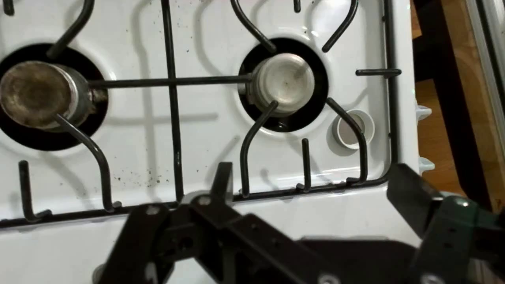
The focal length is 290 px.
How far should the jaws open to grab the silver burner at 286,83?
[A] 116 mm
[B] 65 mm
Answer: [B] 65 mm
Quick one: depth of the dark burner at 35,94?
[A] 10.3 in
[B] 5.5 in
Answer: [A] 10.3 in
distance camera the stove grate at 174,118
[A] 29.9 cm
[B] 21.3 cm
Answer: [A] 29.9 cm
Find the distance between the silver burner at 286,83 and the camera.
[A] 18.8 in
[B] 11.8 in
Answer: [B] 11.8 in
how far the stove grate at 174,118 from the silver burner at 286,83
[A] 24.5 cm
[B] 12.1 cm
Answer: [B] 12.1 cm
